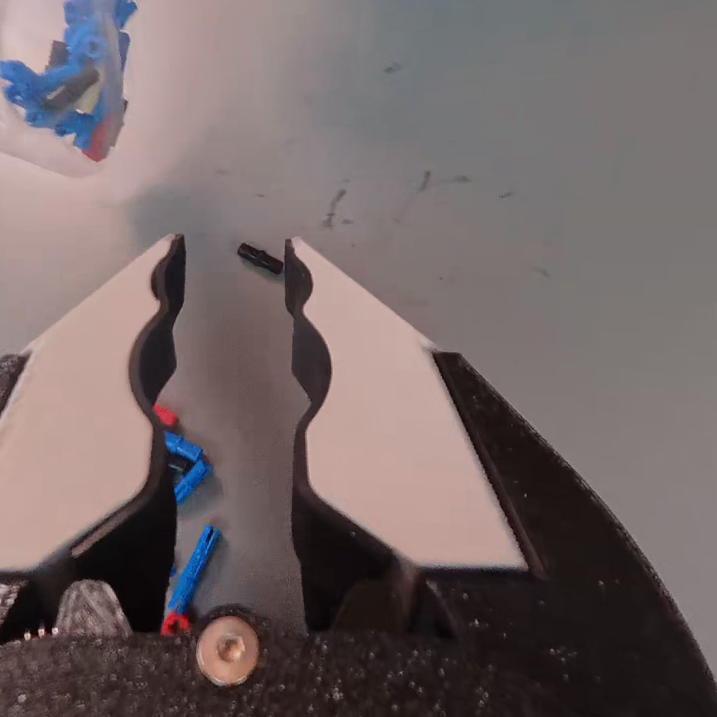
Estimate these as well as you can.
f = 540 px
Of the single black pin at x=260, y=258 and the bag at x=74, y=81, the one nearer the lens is the bag.
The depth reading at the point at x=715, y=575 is 18 cm.
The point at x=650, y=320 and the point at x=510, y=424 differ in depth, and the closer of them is the point at x=510, y=424.
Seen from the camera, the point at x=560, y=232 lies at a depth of 20 cm.
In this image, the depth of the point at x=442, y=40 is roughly 21 cm.
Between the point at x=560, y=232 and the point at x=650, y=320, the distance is 4 cm.
